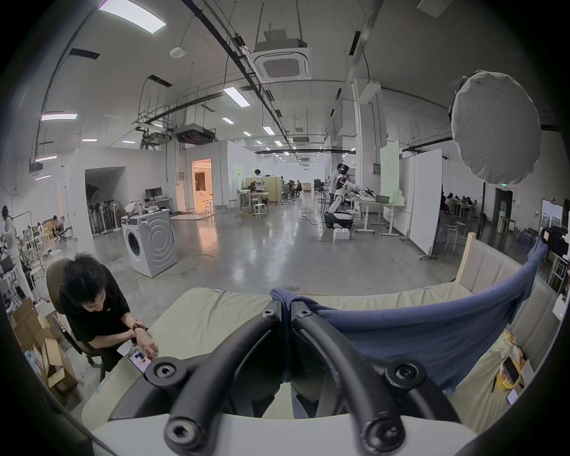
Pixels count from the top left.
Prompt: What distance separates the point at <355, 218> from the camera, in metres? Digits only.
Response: 4.57

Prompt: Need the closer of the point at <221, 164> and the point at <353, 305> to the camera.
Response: point at <353, 305>

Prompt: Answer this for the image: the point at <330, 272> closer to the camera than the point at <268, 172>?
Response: Yes.

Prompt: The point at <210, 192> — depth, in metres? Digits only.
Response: 6.64

